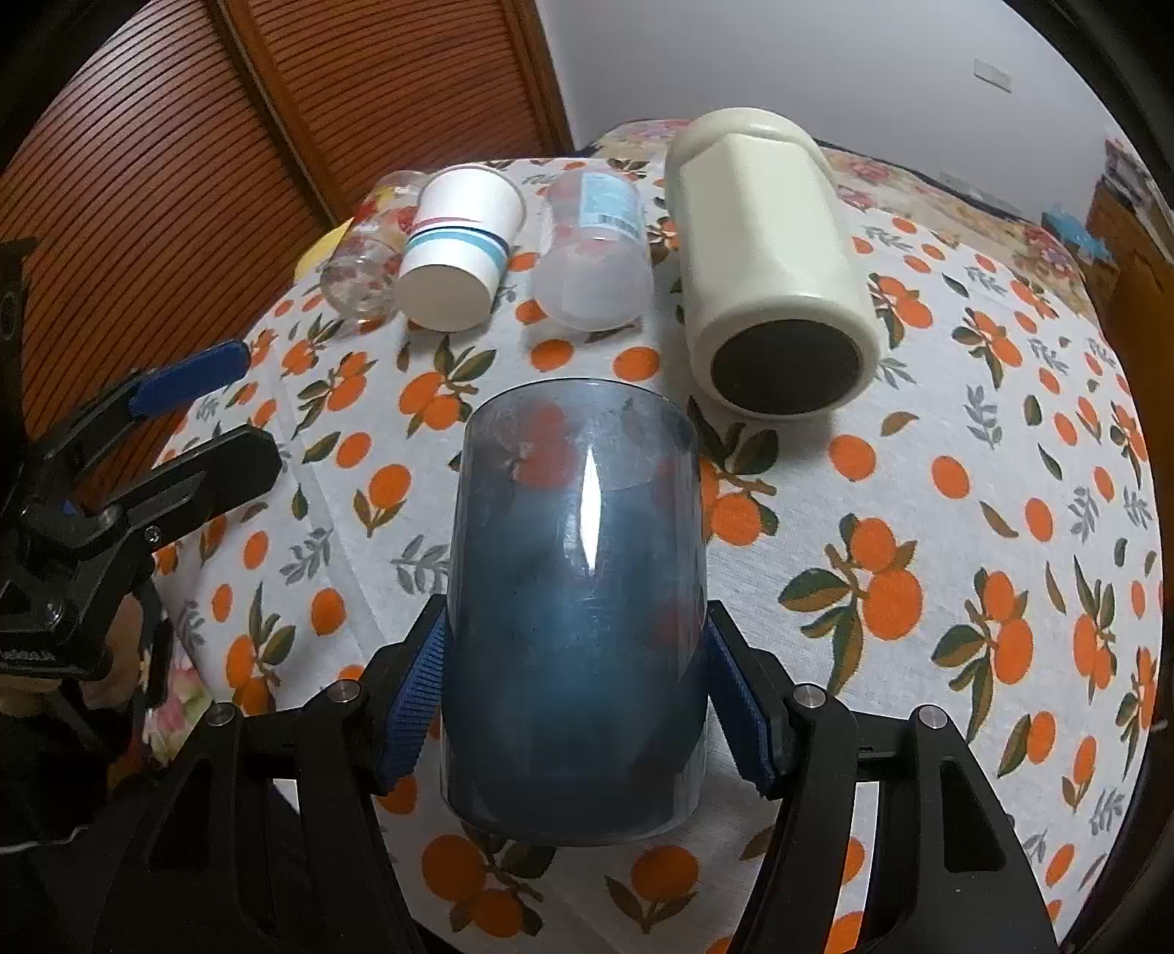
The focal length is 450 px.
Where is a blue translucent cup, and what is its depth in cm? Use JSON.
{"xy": [577, 588], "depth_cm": 8.6}
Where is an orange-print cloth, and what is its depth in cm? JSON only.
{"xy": [952, 541], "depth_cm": 12.7}
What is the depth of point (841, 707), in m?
0.067
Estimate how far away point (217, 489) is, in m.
0.086
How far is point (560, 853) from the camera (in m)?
0.108
